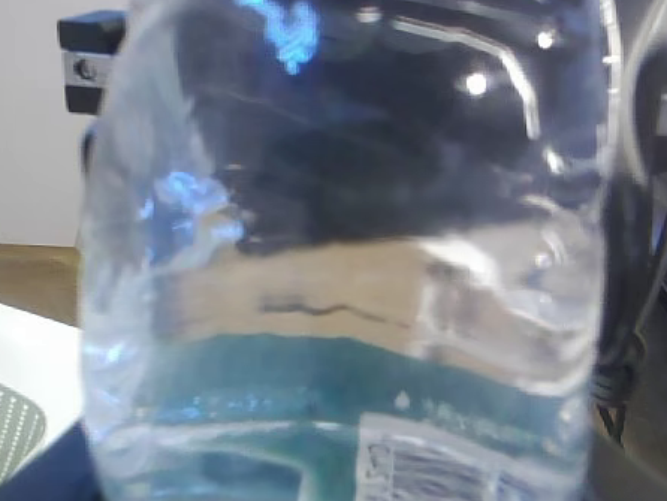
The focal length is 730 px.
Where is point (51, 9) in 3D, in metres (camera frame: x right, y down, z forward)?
(-0.769, -0.657, 1.972)

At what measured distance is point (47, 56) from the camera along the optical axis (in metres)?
2.03

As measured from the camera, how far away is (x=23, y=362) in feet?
2.44

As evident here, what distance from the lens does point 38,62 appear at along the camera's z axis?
2031mm

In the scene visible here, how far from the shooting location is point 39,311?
6.729ft

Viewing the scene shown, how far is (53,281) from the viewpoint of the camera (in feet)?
7.22

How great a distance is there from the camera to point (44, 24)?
1985 mm

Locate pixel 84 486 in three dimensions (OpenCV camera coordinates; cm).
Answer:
(-2.7, 2.6, 8.2)

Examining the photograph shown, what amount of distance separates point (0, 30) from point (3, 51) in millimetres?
58

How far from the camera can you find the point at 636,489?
0.08 m

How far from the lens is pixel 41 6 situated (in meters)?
1.96

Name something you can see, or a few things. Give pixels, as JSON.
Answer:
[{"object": "clear water bottle", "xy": [341, 260]}]
